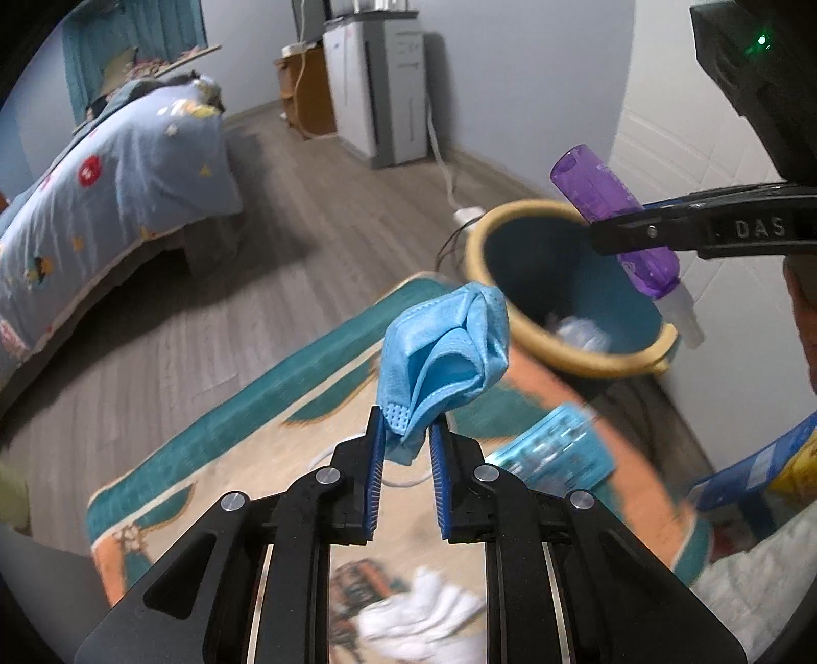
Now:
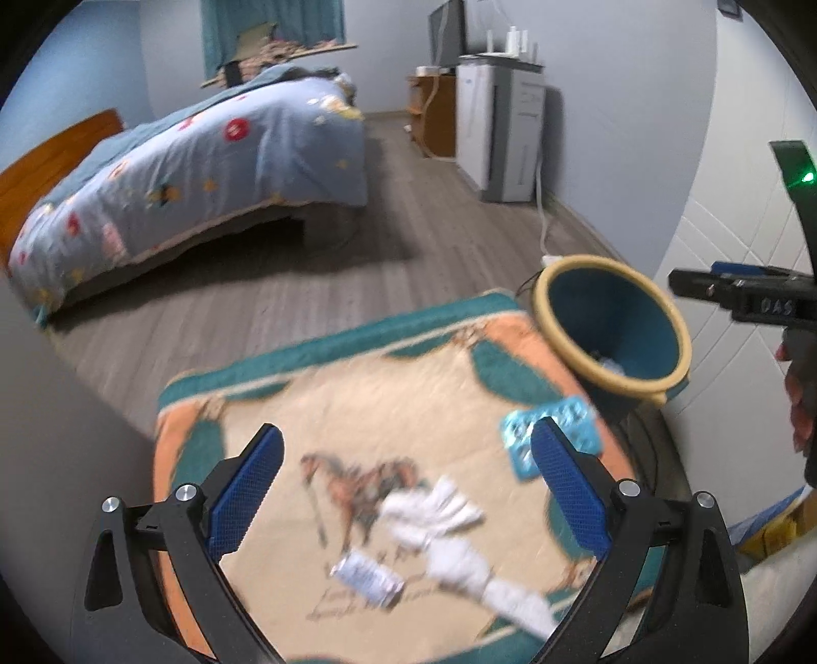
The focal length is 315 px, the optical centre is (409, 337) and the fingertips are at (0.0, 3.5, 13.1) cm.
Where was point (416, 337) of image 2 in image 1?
[323, 382]
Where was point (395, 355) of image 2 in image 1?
[301, 416]
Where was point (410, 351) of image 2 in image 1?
[320, 405]
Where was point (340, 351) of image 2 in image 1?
[234, 430]
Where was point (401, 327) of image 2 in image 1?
[300, 372]
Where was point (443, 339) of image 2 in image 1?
[360, 374]
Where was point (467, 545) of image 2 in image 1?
[479, 640]
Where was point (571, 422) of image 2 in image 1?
[567, 445]
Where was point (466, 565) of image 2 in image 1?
out of view
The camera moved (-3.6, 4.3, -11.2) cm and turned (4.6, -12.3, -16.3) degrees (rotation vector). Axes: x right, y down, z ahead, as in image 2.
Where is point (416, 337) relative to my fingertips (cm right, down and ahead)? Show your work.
Match in image 1: (323, 382)
Lens distortion: small
With the camera's turn undone = (323, 382) rotated by (-4.6, 12.3, 16.3) degrees = (379, 390)
Shift in y = 390 - 337 = 53 px
Pixels from centre = 390 - 337 = 53 px
Depth = (focal length × move down - pixels from centre × move ahead) / shift = (315 × 4.3 - 53 × (-11.2)) / 53 = (1354.5 - (-593.6)) / 53 = 1948.1 / 53 = 36.8 cm
Right of the camera = (x - centre x) × depth / focal length = (416 - 409) × 36.8 / 315 = 0.8 cm
Down from the camera = (y - centre y) × depth / focal length = (337 - 337) × 36.8 / 315 = 0.0 cm
Offset = (right, down, depth) - fingertips = (0.8, 0.0, 36.8) - (0.0, 3.5, 13.1) = (0.8, -3.5, 23.7) cm
Would closing now pinch that exact spot? no
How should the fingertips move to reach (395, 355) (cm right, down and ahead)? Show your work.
Match in image 1: (301, 416)
Lens distortion: small
With the camera's turn undone = (301, 416) rotated by (-4.6, 12.3, 16.3) degrees = (350, 415)
Shift in y = 415 - 355 = 60 px
Pixels from centre = 415 - 337 = 78 px
Depth = (focal length × move down - pixels from centre × move ahead) / shift = (315 × 4.3 - 78 × (-11.2)) / 60 = (1354.5 - (-873.6)) / 60 = 2228.1 / 60 = 37.1 cm
Right of the camera = (x - centre x) × depth / focal length = (395 - 409) × 37.1 / 315 = -1.6 cm
Down from the camera = (y - centre y) × depth / focal length = (355 - 337) × 37.1 / 315 = 2.1 cm
Offset = (right, down, depth) - fingertips = (-1.6, 2.1, 37.1) - (0.0, 3.5, 13.1) = (-1.6, -1.4, 24.0) cm
Would closing now pinch that exact spot? no
